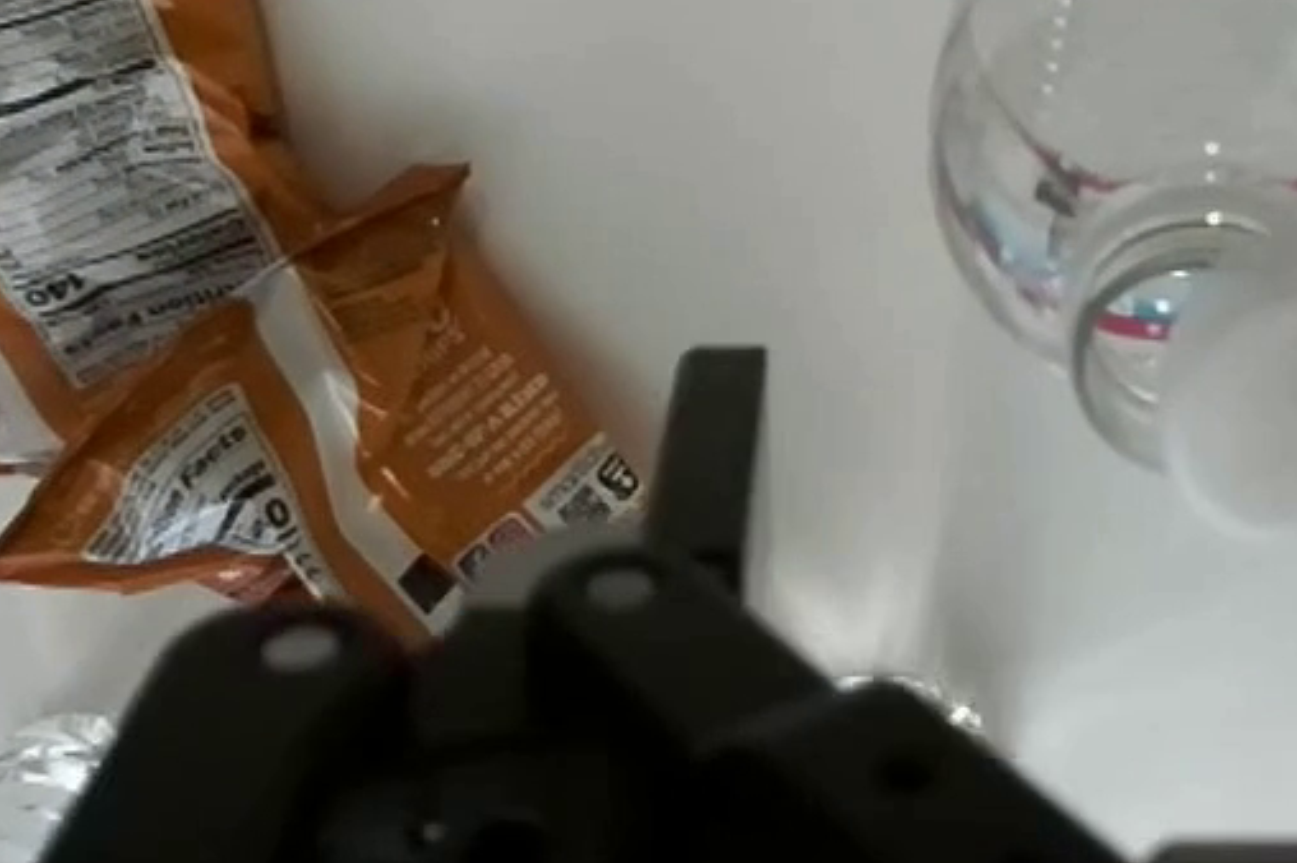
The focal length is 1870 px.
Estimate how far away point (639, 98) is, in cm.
38.3
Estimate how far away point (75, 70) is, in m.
0.365
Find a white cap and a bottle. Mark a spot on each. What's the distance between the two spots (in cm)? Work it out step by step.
White cap: at (1290, 338), depth: about 16.4 cm
Bottle: at (1211, 88), depth: about 19.2 cm
Difference across the image: about 2.4 cm
Depth difference = 19.2 - 16.4 = 2.8 cm
Total distance = sqrt(difference across the image^2 + depth difference^2) = sqrt(2.4^2 + 2.8^2) = 3.7 cm
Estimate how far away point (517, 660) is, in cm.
11.7
